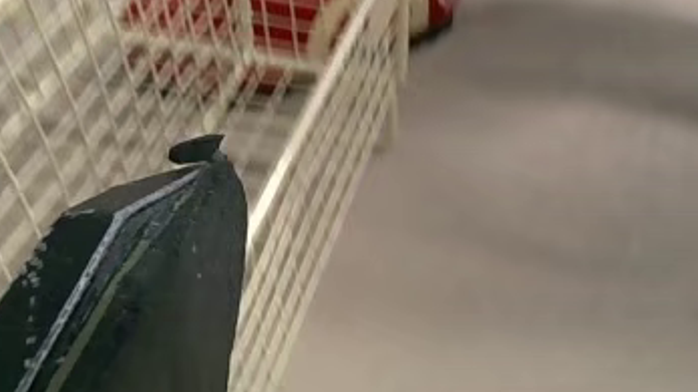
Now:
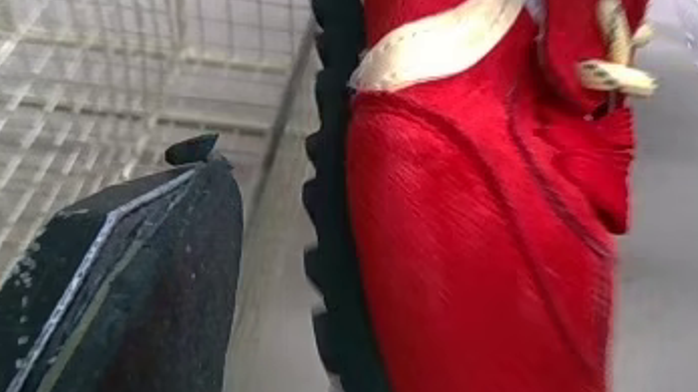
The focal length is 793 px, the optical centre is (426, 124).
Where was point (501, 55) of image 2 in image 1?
moved
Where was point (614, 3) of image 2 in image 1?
moved
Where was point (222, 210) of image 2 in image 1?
on the gripper
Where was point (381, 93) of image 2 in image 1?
moved
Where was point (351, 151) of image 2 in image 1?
moved
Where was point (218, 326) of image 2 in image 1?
on the gripper
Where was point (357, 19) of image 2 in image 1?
moved
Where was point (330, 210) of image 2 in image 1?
moved
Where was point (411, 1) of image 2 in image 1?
moved
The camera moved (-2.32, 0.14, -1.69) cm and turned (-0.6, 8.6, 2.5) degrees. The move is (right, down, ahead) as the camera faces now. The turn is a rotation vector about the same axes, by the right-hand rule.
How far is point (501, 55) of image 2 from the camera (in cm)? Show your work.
Match in image 1: it moved, so can't triangulate
Estimated depth ≈ 14.0 cm
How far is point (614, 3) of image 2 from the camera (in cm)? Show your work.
Match in image 1: it moved, so can't triangulate
Estimated depth ≈ 15.4 cm
